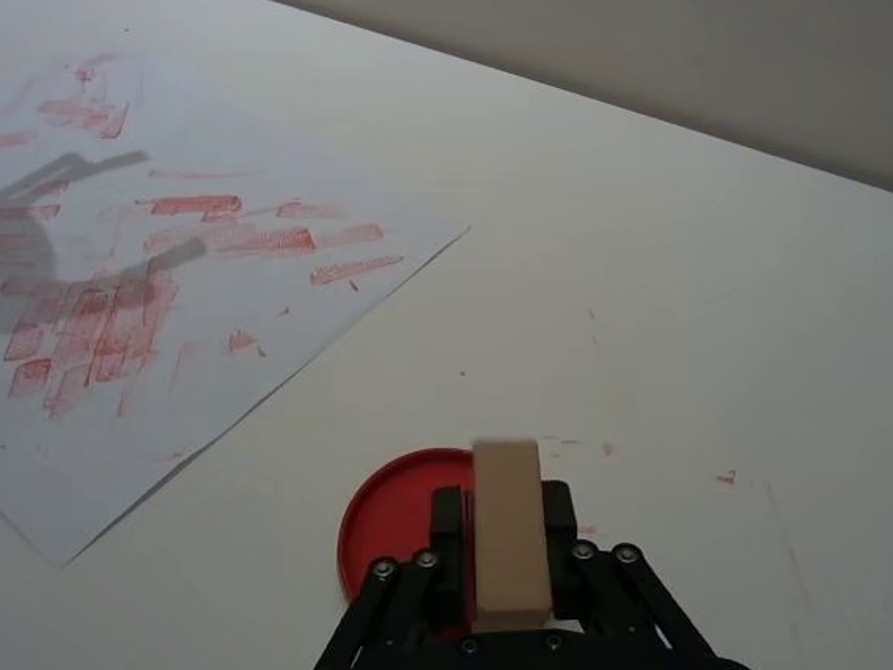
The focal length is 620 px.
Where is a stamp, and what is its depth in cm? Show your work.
Pixel: (505, 535)
Edge pixels: (475, 535), (544, 534)
Size in pixels = sqrt((544 - 475)^2 + (535 - 534)^2) = 69 px
Physical size ≈ 1.6 cm
Distance = focal length * physical size / size in pixels = 620 * 1.6 / 69 = 14.4 cm
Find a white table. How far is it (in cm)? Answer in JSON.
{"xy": [738, 329], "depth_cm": 26.7}
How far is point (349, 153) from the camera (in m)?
0.328
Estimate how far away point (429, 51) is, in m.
0.406
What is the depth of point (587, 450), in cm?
22.2
